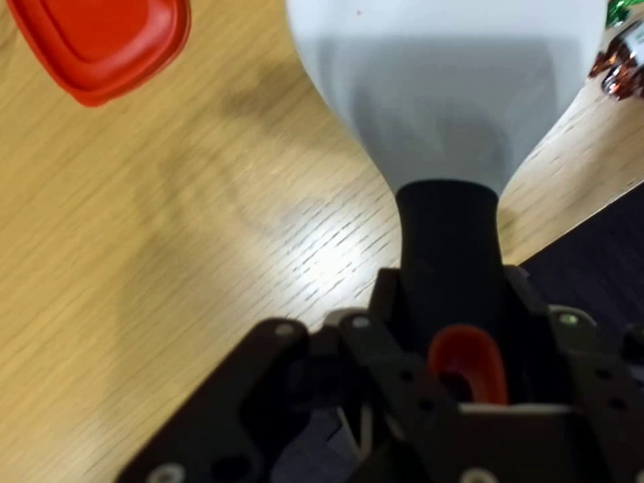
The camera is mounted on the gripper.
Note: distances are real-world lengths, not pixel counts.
**How far is it from pixel (413, 212) over to pixel (24, 44)?**
Approximately 33.1 centimeters.

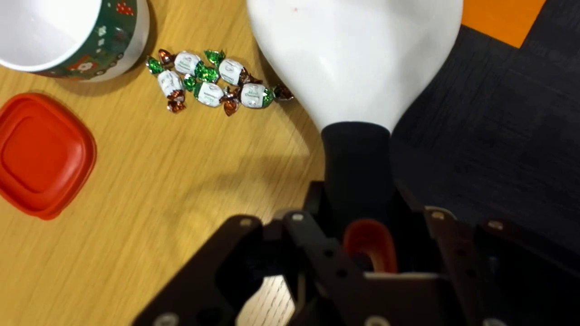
**How far is it from pixel (512, 69) over to pixel (336, 276)?**
Approximately 115.0 centimeters.

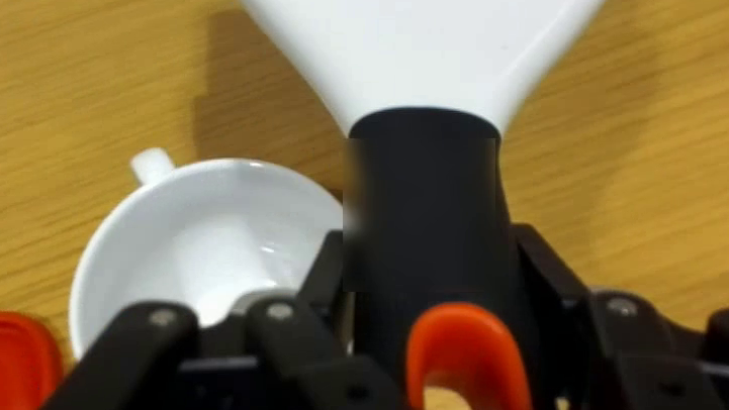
**How far is it from pixel (379, 88) over to pixel (91, 31)?**
Approximately 34.8 centimeters.

